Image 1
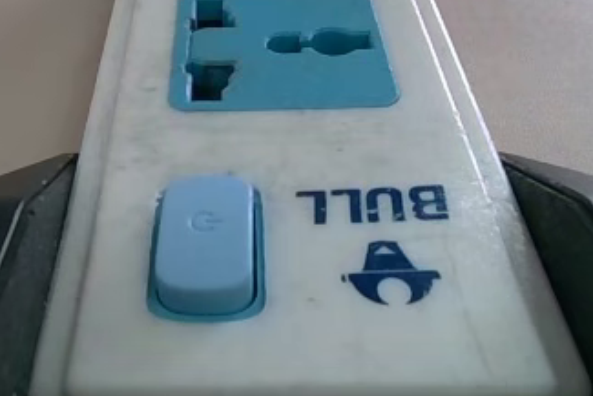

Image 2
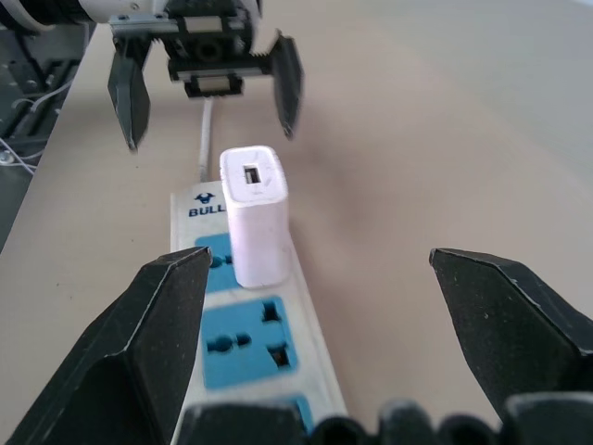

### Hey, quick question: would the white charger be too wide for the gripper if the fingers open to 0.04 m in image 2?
nope

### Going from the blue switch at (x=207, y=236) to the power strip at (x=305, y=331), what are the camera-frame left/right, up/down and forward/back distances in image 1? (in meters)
right by 0.010, down by 0.009, back by 0.006

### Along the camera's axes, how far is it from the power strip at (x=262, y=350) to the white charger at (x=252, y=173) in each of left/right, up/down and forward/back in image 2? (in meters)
left by 0.005, up by 0.073, forward by 0.013

